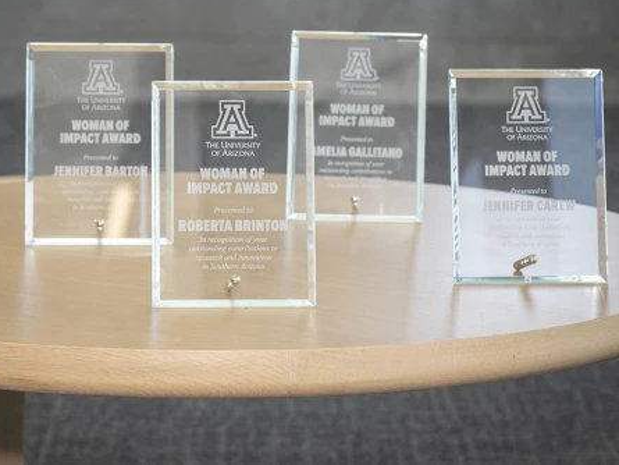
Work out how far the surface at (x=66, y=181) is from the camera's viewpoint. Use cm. 158.4
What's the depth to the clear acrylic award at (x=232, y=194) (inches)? 53.6
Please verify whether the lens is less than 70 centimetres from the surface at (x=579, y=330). no
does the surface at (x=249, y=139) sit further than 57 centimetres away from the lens yes
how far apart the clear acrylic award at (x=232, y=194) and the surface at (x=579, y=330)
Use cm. 28.9
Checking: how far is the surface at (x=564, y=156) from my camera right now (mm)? 1430
